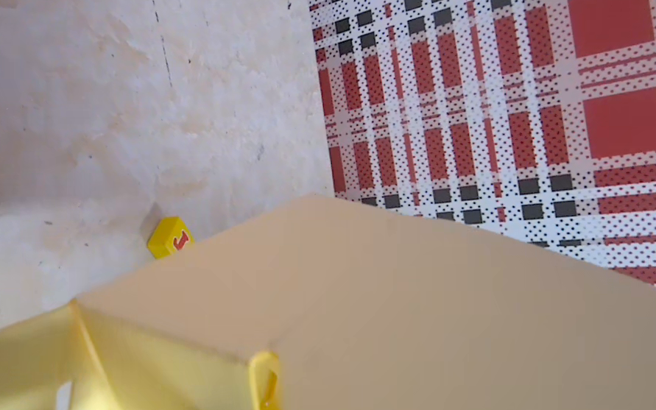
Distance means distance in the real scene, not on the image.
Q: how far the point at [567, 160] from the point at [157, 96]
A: Around 52.1cm
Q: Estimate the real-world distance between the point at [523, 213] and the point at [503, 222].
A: Around 2.5cm
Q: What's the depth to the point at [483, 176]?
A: Around 74.1cm
